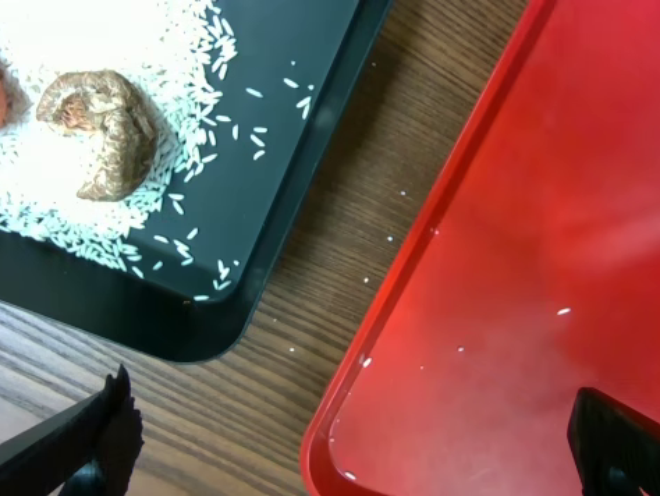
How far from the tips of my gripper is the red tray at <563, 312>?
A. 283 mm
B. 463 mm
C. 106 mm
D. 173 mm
D

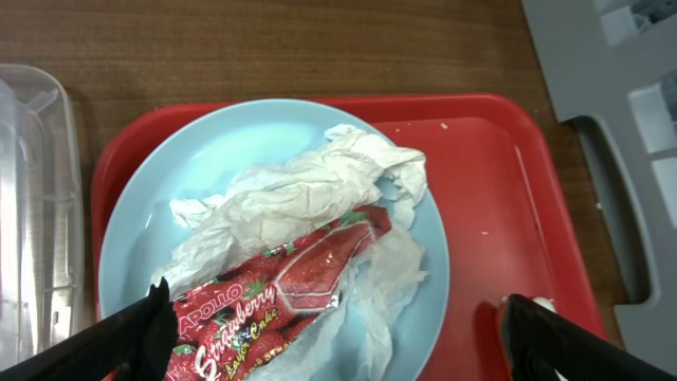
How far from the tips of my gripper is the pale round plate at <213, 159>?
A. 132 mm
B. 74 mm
A

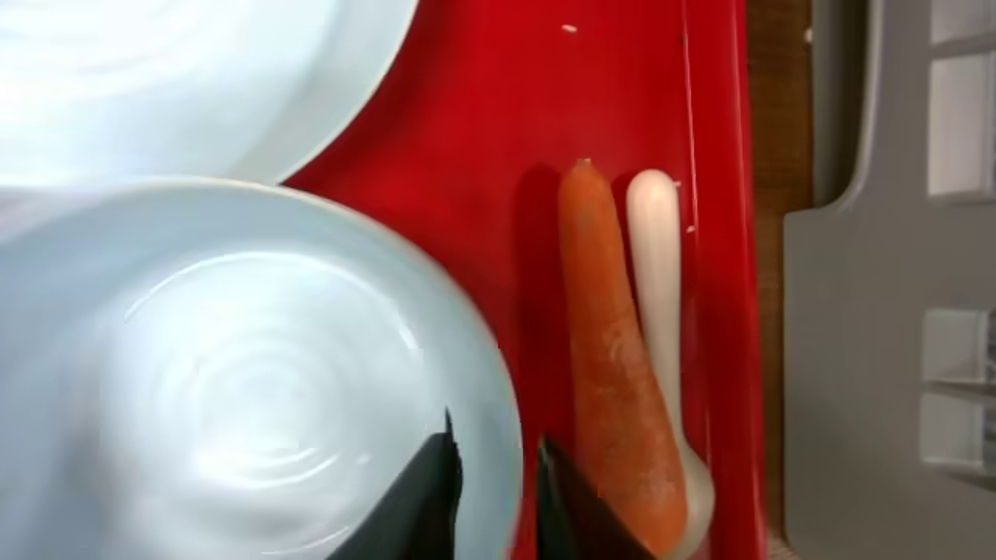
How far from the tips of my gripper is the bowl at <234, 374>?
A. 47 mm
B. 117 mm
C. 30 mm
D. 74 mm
D

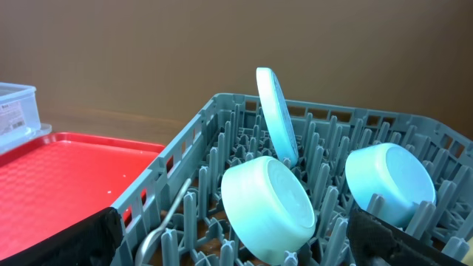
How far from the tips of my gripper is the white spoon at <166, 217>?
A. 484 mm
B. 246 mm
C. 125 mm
B

